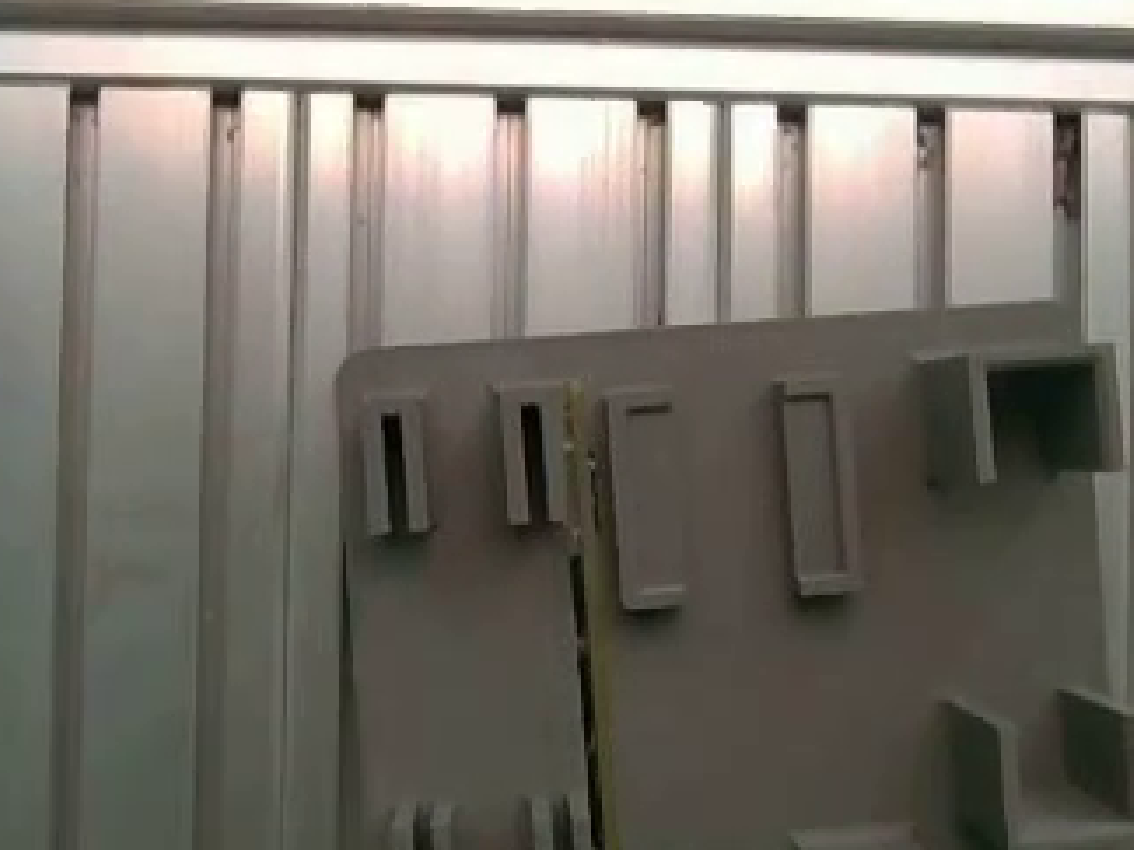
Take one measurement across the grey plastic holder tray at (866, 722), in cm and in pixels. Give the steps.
Actual span ≈ 20.5 cm
Opposite edges: (359, 704), (1104, 675)
Apparent span = sqrt((1104 - 359)^2 + (704 - 675)^2) = 746 px
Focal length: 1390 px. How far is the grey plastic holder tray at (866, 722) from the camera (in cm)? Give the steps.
Depth = focal length * actual span / apparent span = 1390 * 20.5 / 746 = 38.2 cm
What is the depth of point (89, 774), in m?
0.380
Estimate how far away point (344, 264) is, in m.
0.388
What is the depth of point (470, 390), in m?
0.379
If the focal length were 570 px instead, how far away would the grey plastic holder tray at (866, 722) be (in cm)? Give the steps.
Depth = focal length * actual span / apparent span = 570 * 20.5 / 746 = 15.7 cm
